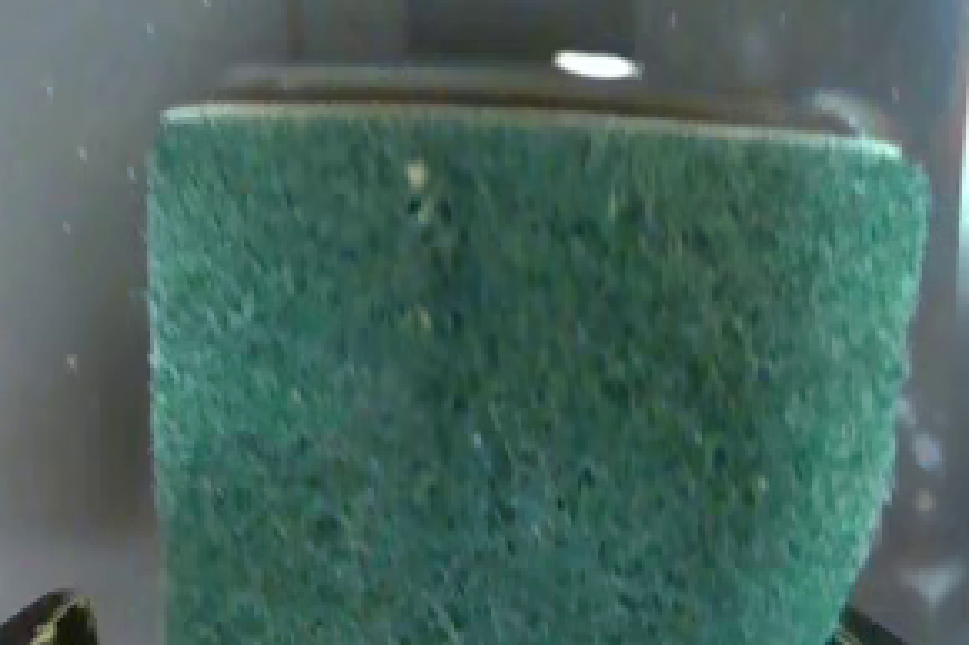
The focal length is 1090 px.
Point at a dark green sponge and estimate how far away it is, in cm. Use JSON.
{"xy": [532, 325], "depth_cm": 7.6}
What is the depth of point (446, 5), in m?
0.101
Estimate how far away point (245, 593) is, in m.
0.081
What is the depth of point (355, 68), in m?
0.103
